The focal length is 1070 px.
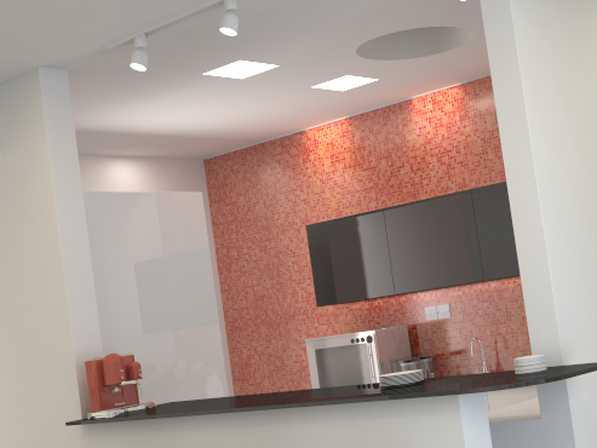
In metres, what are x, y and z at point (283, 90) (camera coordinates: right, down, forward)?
(-0.09, -0.93, 7.54)

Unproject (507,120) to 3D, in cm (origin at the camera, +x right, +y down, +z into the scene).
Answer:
(96, -47, 484)

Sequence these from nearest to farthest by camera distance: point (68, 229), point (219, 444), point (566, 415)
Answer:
point (566, 415) → point (219, 444) → point (68, 229)

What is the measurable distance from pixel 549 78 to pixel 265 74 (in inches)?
97.9

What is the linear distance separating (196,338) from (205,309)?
206 mm

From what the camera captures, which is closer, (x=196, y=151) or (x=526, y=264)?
(x=526, y=264)

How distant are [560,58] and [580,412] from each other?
1688 mm

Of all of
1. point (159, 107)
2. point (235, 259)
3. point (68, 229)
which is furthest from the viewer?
point (235, 259)

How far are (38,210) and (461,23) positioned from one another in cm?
268

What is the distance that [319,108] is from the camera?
8310 mm

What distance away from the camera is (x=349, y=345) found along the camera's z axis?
8180mm

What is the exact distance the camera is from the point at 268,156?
939cm

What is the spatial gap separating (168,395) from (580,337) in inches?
113

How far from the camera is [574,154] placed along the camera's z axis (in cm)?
504

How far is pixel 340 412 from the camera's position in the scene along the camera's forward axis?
474 cm

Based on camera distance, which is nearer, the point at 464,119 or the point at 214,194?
the point at 464,119

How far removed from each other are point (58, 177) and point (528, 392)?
3.33m

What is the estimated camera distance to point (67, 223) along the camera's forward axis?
20.3 feet

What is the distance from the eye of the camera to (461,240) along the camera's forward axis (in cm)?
759

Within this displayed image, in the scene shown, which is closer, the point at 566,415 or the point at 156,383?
the point at 566,415

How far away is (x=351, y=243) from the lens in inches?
327

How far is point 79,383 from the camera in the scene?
239 inches

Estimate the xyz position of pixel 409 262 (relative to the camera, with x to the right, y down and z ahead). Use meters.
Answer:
(0.83, 0.28, 7.91)
